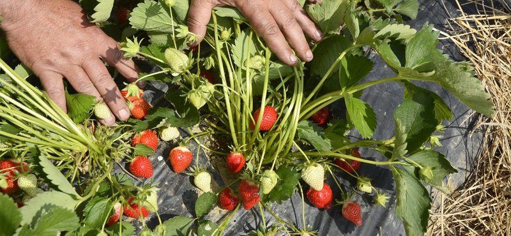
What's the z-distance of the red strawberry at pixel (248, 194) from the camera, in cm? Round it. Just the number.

68

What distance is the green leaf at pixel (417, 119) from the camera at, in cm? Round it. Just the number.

61

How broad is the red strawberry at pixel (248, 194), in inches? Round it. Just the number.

1

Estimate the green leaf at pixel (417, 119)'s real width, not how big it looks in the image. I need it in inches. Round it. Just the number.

2

